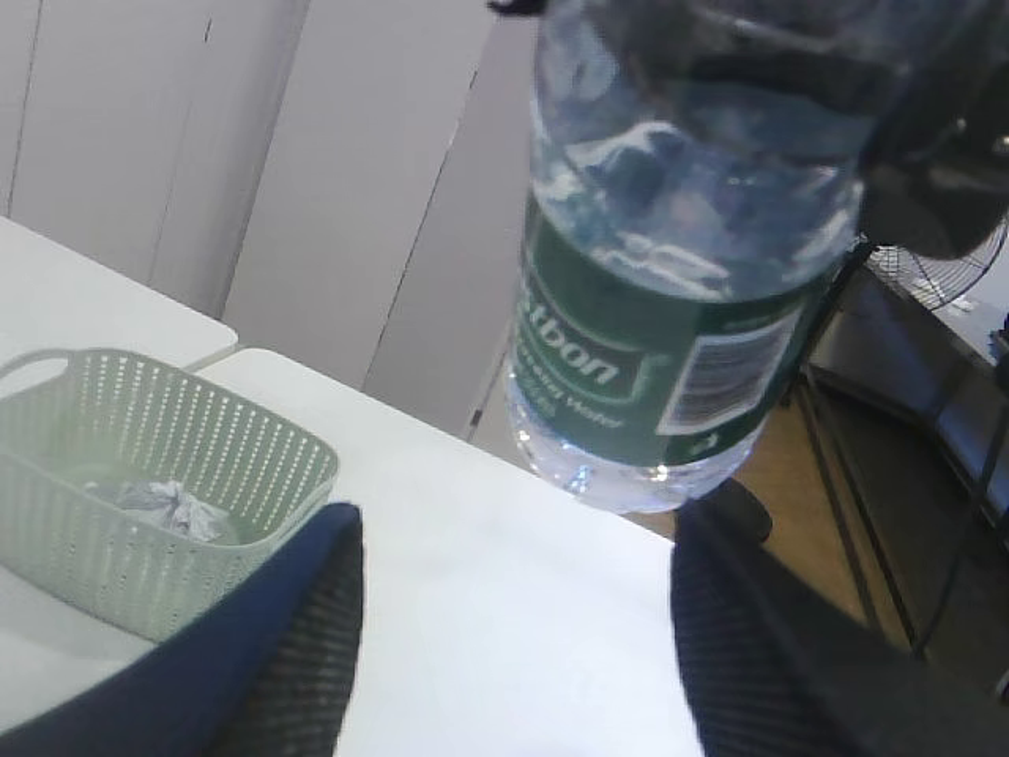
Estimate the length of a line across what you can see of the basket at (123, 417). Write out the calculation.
True size ≈ 17.5 cm
Edges: (83, 609), (190, 375)
Size in the image = sqrt((190 - 83)^2 + (609 - 375)^2) = 257 px
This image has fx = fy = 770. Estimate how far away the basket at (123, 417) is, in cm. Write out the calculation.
Distance = focal length * true size / size in the image = 770 * 17.5 / 257 = 52.4 cm
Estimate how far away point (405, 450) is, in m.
0.755
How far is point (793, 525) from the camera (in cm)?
252.4
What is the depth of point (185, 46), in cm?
140.8
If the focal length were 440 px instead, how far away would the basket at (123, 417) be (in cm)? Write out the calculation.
Distance = focal length * true size / size in the image = 440 * 17.5 / 257 = 30.0 cm
